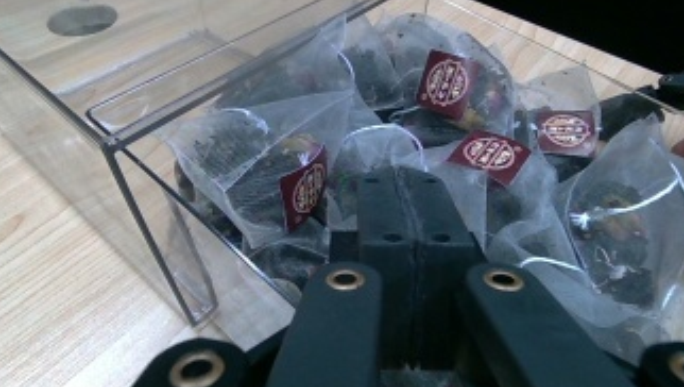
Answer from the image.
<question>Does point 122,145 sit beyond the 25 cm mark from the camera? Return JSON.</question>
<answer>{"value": false}</answer>
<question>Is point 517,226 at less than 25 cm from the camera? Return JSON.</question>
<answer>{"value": true}</answer>
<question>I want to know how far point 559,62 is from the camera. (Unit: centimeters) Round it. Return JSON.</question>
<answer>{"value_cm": 18}</answer>
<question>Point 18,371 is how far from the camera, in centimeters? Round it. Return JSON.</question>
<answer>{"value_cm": 19}</answer>
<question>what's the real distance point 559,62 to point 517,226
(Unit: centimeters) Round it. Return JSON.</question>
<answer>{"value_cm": 9}</answer>
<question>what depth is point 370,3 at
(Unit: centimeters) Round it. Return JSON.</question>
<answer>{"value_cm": 17}</answer>
